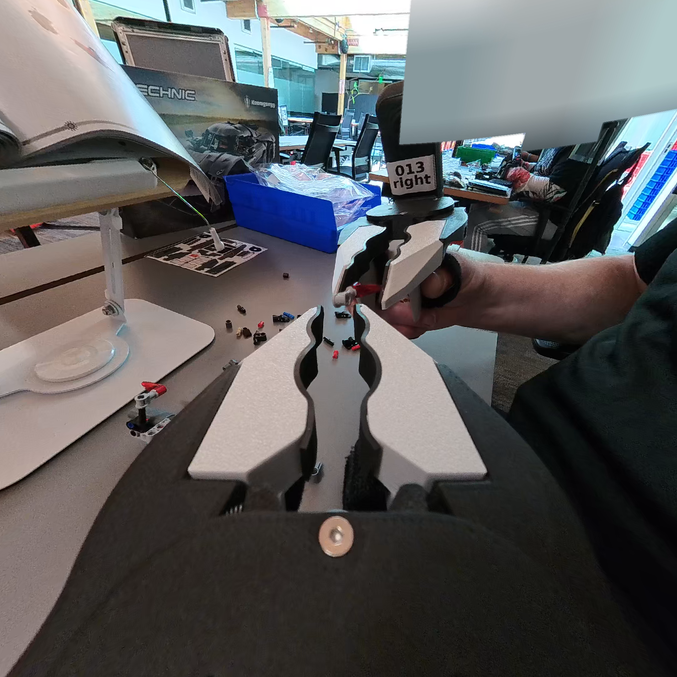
Q: Quick one: pixel x=73, y=220 or pixel x=19, y=261, which is farther out from the camera?
A: pixel x=73, y=220
Q: Quick one: pixel x=477, y=406 or pixel x=576, y=481, which is farther out from the camera?
A: pixel x=576, y=481
Q: Quick one: pixel x=593, y=458 or pixel x=179, y=605, which is farther out from the camera?
A: pixel x=593, y=458
Q: In this picture, how far from the camera is pixel x=0, y=23?
A: 18.8 centimeters
Q: dist pixel x=576, y=481 to pixel x=179, y=605?
A: 22.3 centimeters
Q: Measure pixel x=19, y=261 to pixel x=593, y=458, straight line.
A: 74.5 centimeters
Q: Please determine how far apart pixel x=477, y=406 and pixel x=73, y=220 are.
A: 381.4 centimeters
